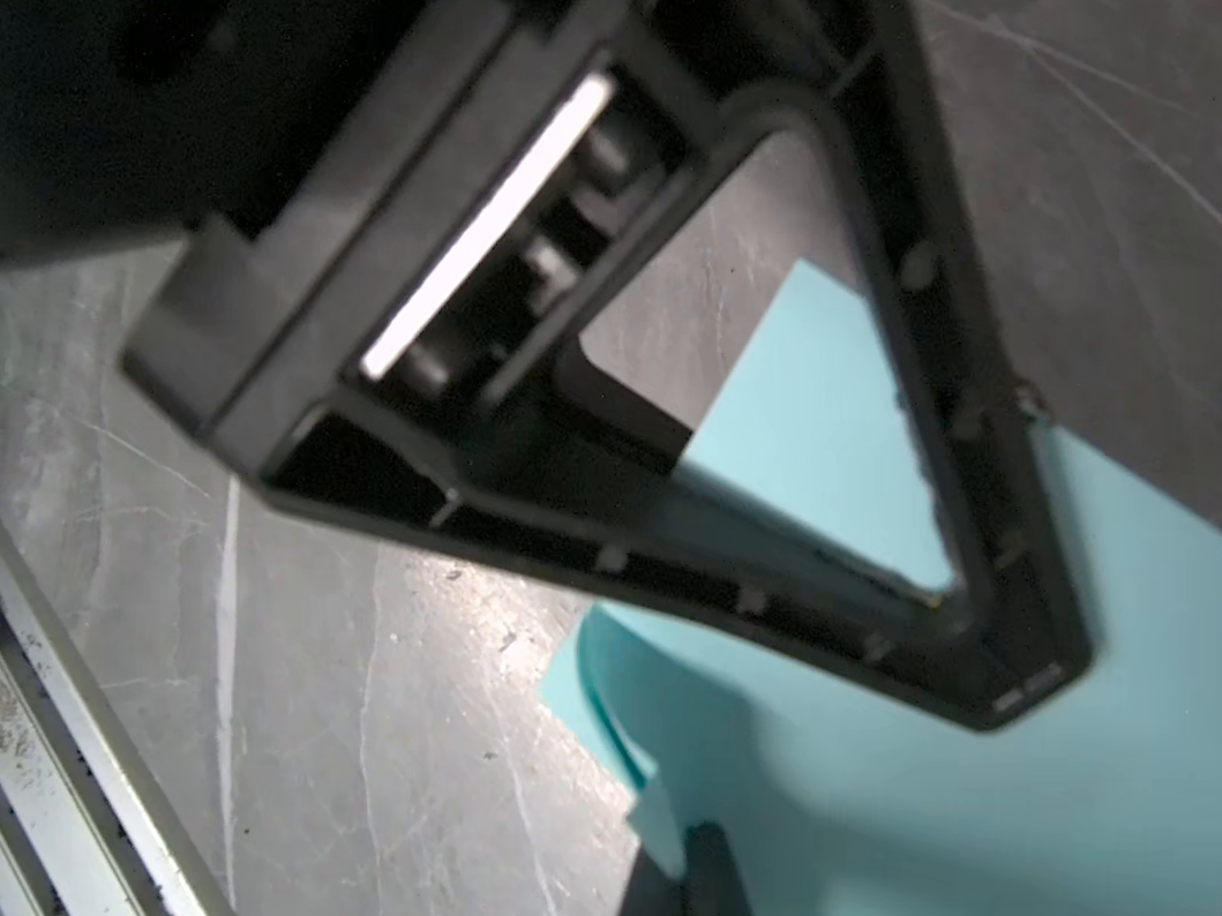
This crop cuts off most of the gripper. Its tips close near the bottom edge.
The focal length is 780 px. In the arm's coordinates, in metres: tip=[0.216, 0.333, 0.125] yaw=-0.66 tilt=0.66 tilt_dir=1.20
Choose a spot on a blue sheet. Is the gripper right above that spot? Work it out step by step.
Blue sheet: at (990, 886)
Spot straight below the gripper: (760, 713)
Gap right in the image ≈ 0.038 m
Gap up in the image ≈ 0.000 m
Image right, in the arm's axes = (cos(yaw), sin(yaw)) = (cos(-0.66), sin(-0.66)) = (0.790, -0.613)
Image up, in the arm's axes = (-sin(yaw), cos(yaw)) = (0.613, 0.790)
Move = gap right * image right + gap up * image up = 0.038 * (0.790, -0.613) + 0.000 * (0.613, 0.790) = (0.030, -0.023) m
Goal = tip + move = (0.216, 0.333) + (0.030, -0.023) = (0.246, 0.310) m
Length of the move = sqrt(0.030^2 + (-0.023)^2) = 0.038 m
Lined up (within 0.02 m)? 0.038 >= 0.02, so no
